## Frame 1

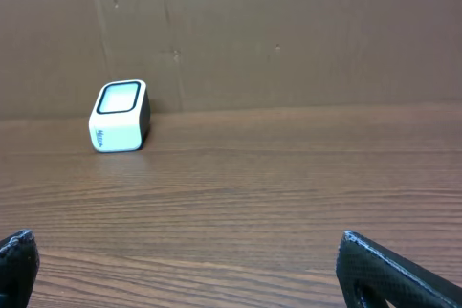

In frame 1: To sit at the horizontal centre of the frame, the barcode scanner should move right.
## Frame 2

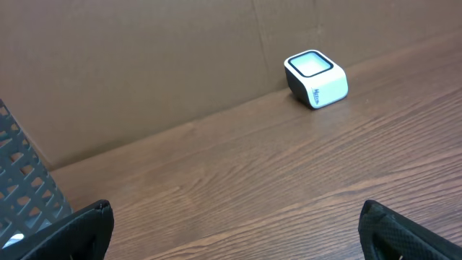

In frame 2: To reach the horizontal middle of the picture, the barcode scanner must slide left.
